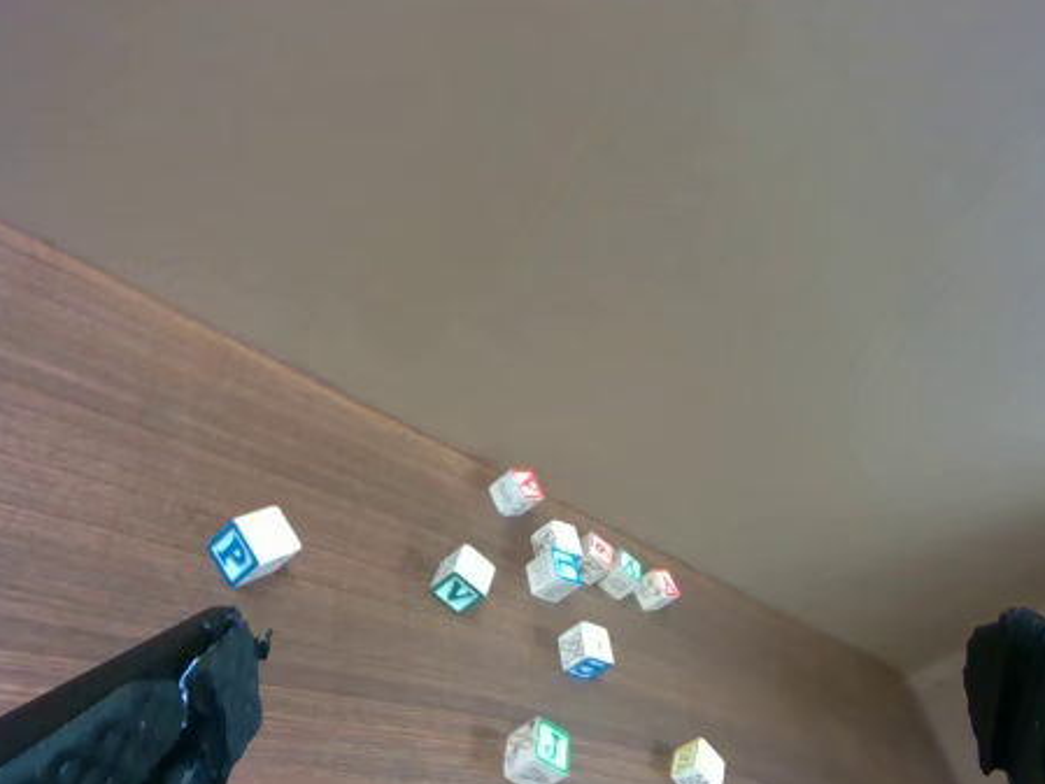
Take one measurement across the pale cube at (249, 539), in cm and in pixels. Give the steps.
Physical size ≈ 3.6 cm
Edge pixels: (237, 516), (269, 573)
Apparent size = sqrt((269 - 237)^2 + (573 - 516)^2) = 65 px
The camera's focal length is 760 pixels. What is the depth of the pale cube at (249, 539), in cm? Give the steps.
Distance = focal length * physical size / apparent size = 760 * 3.6 / 65 = 42.1 cm
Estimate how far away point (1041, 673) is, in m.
0.084
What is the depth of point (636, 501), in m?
0.754
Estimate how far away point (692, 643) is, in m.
0.755
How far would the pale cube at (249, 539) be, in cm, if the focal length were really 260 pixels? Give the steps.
Distance = focal length * physical size / apparent size = 260 * 3.6 / 65 = 14.4 cm
